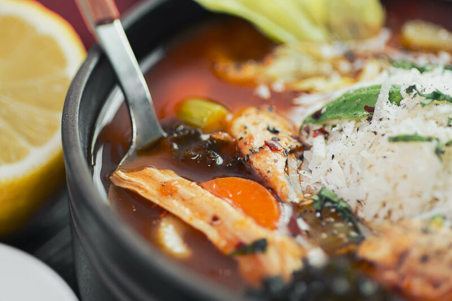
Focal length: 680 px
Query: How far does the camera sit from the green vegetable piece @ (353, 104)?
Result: 23.0 cm
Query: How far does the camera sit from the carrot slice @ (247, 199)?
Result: 21.4 cm
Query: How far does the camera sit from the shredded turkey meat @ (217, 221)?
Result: 20.4 cm
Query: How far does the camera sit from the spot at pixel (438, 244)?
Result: 18.3 cm
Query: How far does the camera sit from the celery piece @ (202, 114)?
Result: 25.0 cm
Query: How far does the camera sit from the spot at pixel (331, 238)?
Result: 20.0 cm
